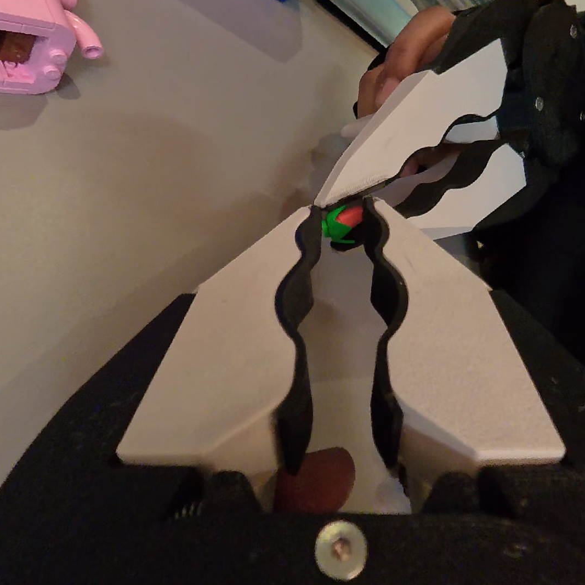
point column 19, row 434 range from camera: 13.2 centimeters
point column 512, row 194 range from camera: 18.3 centimeters
point column 487, row 388 range from camera: 7.2 centimeters
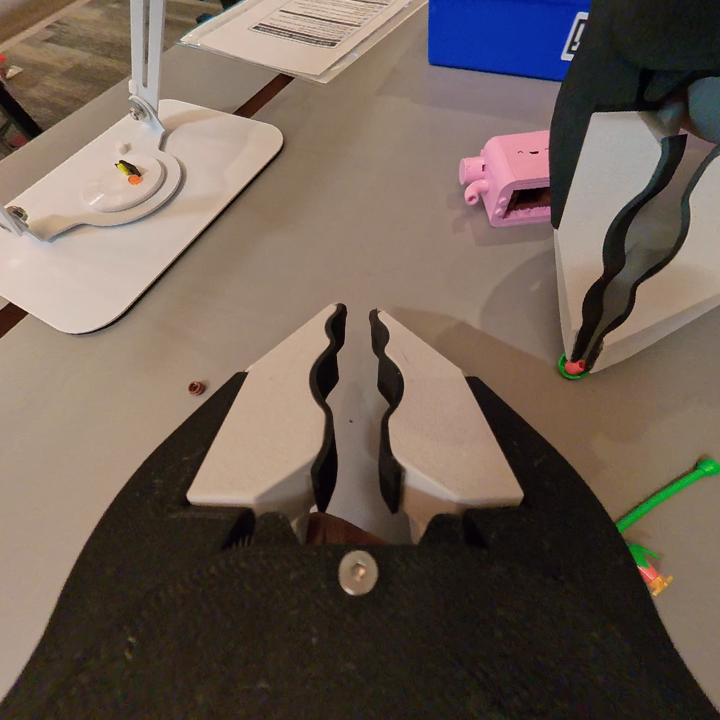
the grey table at pixel column 353, row 212 range from camera: 23.5 centimeters
point column 102, row 499 range from camera: 16.8 centimeters
point column 222, row 404 range from camera: 8.6 centimeters
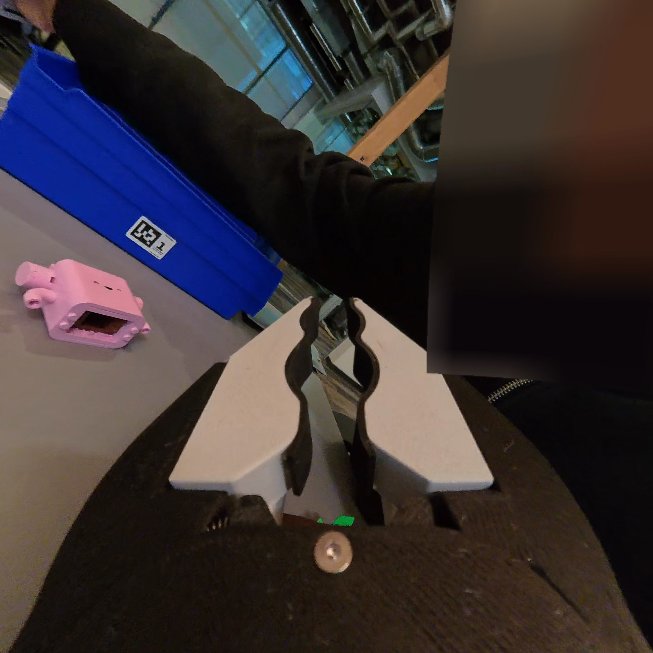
the black sleeve at pixel column 246, row 139 range from camera: 33.5 centimeters
point column 394, row 201 range from camera: 33.6 centimeters
the blue bin at pixel column 122, row 184 range from camera: 32.5 centimeters
